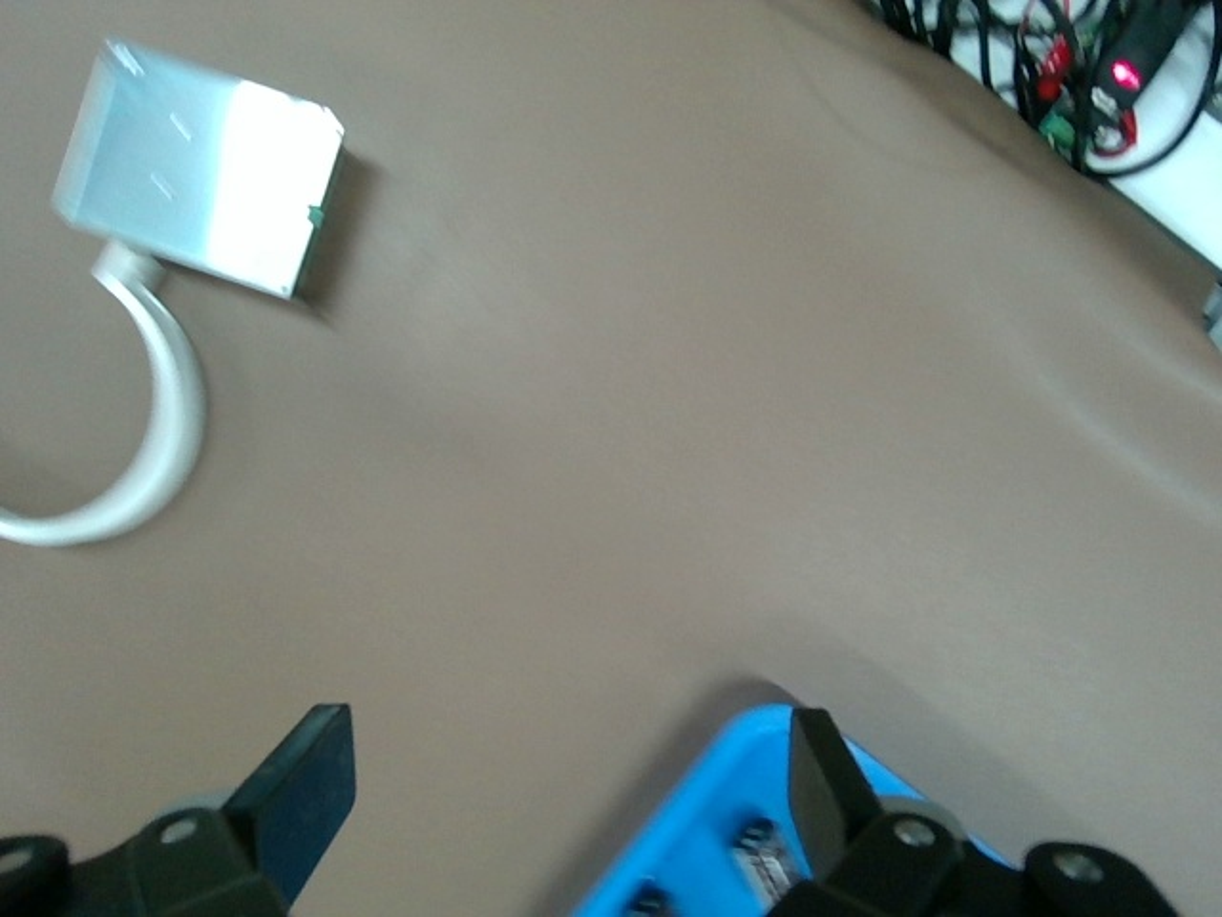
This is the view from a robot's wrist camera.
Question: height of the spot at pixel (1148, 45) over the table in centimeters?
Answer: Its height is 1.9 cm.

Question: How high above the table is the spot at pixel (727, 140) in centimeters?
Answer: Its height is 0.0 cm.

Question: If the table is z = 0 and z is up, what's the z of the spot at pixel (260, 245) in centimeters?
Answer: Its height is 3.4 cm.

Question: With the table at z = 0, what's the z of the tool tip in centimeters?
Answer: The drop is 27.0 cm.

